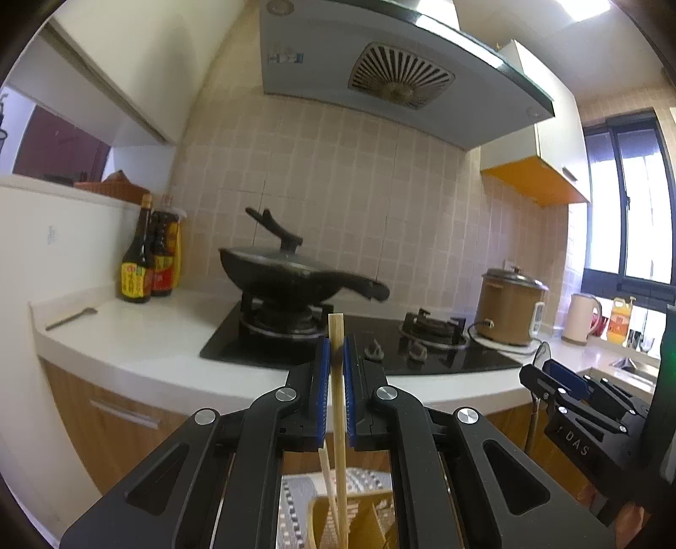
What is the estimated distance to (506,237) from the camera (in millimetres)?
1059

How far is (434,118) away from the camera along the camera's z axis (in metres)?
0.82

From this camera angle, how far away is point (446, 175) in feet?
3.13

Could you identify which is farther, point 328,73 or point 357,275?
point 328,73

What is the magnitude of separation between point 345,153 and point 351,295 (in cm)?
52.0

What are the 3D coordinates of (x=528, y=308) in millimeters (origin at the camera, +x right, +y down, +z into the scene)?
(639, 96, 697)

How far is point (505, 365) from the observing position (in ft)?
1.68

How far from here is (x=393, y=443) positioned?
2.54 inches

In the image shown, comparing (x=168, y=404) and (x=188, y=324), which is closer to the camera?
(x=168, y=404)

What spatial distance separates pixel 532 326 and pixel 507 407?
0.44 metres

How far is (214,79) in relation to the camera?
710 mm

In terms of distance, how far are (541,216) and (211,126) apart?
1.67 m

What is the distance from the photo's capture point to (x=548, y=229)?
3.503 ft

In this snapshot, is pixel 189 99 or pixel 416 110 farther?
pixel 416 110

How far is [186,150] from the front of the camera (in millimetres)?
739

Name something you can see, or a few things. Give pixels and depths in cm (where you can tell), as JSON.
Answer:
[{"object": "lidded wok", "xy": [292, 270], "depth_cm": 47.0}, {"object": "rice cooker", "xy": [509, 308], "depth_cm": 73.1}, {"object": "kettle", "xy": [585, 317]}, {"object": "woven utensil basket", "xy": [359, 520]}, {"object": "white counter", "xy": [148, 338], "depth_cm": 36.4}, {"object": "wooden chopstick", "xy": [338, 401], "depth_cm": 12.0}]

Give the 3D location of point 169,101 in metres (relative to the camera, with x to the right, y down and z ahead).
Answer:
(-0.526, -0.559, 0.538)

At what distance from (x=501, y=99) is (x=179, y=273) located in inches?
47.74
